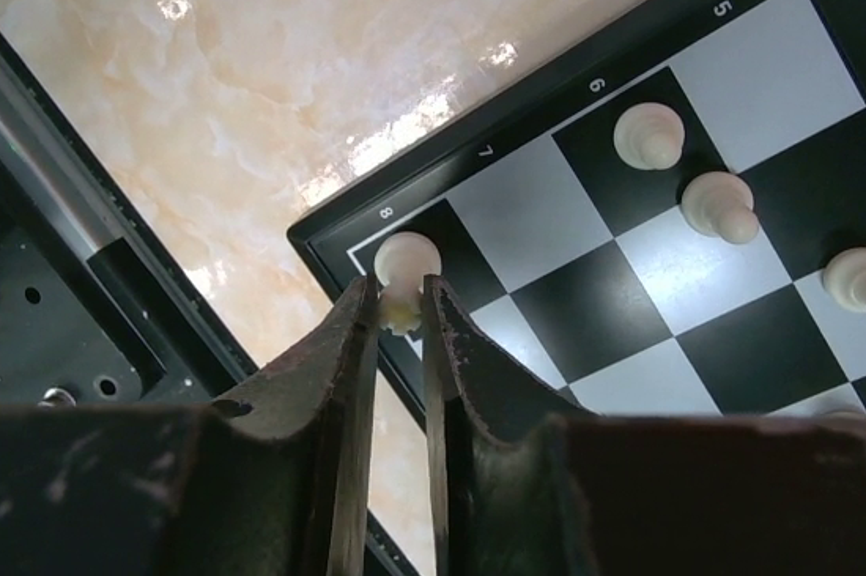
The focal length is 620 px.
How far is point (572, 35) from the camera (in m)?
0.162
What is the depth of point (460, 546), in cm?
6.6
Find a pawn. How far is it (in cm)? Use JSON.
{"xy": [717, 203], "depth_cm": 14.1}
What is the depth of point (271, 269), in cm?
19.9
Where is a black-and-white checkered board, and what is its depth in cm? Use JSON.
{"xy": [643, 317], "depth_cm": 16.2}
